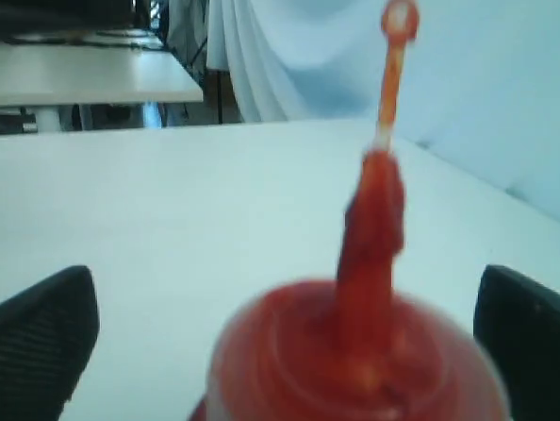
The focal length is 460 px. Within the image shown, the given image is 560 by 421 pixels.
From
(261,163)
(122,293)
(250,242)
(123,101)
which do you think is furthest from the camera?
(123,101)

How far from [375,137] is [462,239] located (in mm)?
315

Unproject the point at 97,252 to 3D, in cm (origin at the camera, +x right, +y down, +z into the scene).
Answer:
(-16.9, 3.9, 43.3)

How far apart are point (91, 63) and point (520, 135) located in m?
1.25

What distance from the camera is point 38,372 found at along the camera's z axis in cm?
8.8

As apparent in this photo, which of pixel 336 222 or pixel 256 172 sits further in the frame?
pixel 256 172

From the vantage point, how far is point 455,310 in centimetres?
38.5

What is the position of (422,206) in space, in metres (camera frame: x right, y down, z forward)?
(0.173, -0.005, 0.565)

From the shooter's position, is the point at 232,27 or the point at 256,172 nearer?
the point at 256,172

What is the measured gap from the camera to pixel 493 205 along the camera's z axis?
57.9 centimetres

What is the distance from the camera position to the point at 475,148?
2.130 ft

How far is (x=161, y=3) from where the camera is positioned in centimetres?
369.9

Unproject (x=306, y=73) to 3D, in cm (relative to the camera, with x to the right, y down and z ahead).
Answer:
(6.2, -31.8, 106.5)

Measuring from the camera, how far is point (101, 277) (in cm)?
39.7

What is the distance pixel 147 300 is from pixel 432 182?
421mm

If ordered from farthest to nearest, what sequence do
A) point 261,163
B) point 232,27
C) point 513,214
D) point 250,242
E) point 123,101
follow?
1. point 232,27
2. point 123,101
3. point 261,163
4. point 513,214
5. point 250,242

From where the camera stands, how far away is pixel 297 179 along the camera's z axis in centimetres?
62.0

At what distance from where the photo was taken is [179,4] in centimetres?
373.1

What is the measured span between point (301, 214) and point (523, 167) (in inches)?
11.27

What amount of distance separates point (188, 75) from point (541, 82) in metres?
1.00

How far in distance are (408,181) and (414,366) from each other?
0.58 meters

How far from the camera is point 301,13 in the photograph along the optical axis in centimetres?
105.9

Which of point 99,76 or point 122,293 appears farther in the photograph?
point 99,76
